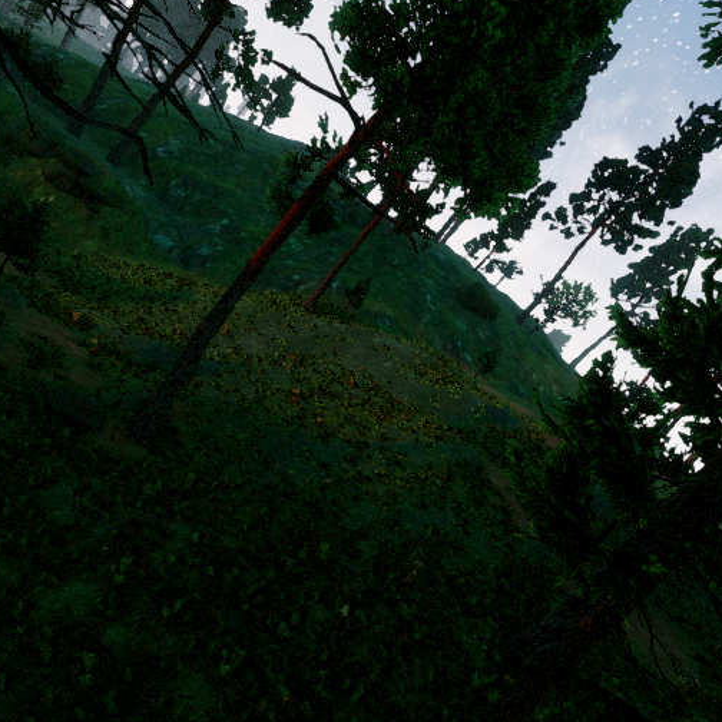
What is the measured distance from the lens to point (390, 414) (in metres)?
22.8

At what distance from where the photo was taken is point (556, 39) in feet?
42.8

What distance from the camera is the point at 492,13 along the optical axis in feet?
31.7

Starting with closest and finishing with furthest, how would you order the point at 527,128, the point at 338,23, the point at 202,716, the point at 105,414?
the point at 202,716
the point at 338,23
the point at 527,128
the point at 105,414

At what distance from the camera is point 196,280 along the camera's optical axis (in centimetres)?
3754

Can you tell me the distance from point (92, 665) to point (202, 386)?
1335 cm

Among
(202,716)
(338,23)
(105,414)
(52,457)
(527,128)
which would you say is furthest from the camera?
(105,414)

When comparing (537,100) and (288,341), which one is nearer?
(537,100)

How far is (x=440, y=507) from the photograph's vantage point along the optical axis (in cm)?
1618

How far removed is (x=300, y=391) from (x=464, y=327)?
115 feet

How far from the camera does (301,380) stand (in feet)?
74.2

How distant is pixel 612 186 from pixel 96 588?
73.5m

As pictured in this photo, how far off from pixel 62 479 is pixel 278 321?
21.8 metres

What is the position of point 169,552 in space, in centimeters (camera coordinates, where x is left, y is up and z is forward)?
(424, -424, 965)

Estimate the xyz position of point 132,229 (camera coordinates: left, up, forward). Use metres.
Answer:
(18.79, 10.66, 36.71)

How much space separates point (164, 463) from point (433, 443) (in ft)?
38.1

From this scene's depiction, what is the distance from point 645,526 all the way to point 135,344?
2117 cm

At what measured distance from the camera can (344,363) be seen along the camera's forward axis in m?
28.8

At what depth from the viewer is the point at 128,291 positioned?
3180 cm

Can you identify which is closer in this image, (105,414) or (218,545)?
(218,545)

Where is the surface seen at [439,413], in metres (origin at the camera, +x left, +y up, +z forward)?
(-4.33, -3.03, 26.26)

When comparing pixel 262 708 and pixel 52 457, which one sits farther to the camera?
pixel 52 457

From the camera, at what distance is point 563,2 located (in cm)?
1027
